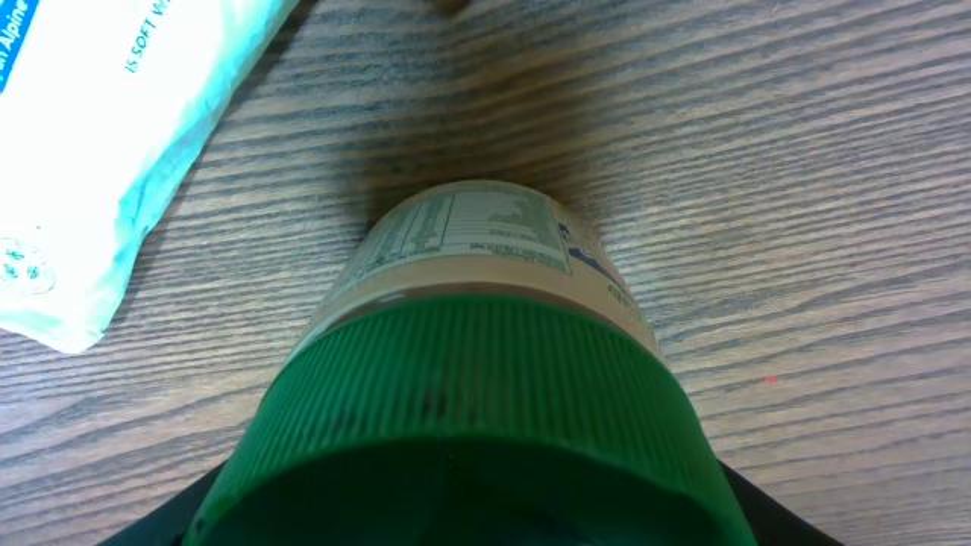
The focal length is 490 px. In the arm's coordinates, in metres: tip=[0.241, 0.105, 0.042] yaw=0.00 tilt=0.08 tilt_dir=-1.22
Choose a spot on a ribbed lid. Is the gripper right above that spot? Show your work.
Ribbed lid: pixel (472, 410)
Where the gripper would land: (476, 306)
Offset right in the image ≈ -0.001 m
Offset up in the image ≈ 0.040 m (measured in the arm's xy plane; from this camera angle, the point appears below the landing spot)
Image right, in the arm's axes = (cos(yaw), sin(yaw)) = (cos(0.00), sin(0.00)) = (1.000, 0.000)
Image up, in the arm's axes = (-sin(yaw), cos(yaw)) = (0.000, 1.000)
Move = offset right * image right + offset up * image up = -0.001 * (1.000, 0.000) + 0.040 * (0.000, 1.000) = (-0.001, 0.040) m
New position = tip + move = (0.241, 0.105) + (-0.001, 0.040) = (0.240, 0.145) m
Distance to move = sqrt((-0.001)^2 + 0.040^2) = 0.040 m
Lined up (within 0.02 m)? 0.040 >= 0.02, so no
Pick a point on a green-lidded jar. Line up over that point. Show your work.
Green-lidded jar: pixel (472, 258)
Where the gripper would land: (476, 306)
Offset right in the image ≈ -0.001 m
Offset up in the image ≈ 0.042 m
Image right, in the arm's axes = (cos(yaw), sin(yaw)) = (cos(0.00), sin(0.00)) = (1.000, 0.000)
Image up, in the arm's axes = (-sin(yaw), cos(yaw)) = (0.000, 1.000)
Move = offset right * image right + offset up * image up = -0.001 * (1.000, 0.000) + 0.042 * (0.000, 1.000) = (-0.001, 0.042) m
New position = tip + move = (0.241, 0.105) + (-0.001, 0.042) = (0.240, 0.147) m
Distance to move = sqrt((-0.001)^2 + 0.042^2) = 0.042 m
Lined up before moving (within 0.02 m)? 0.042 >= 0.02, so no
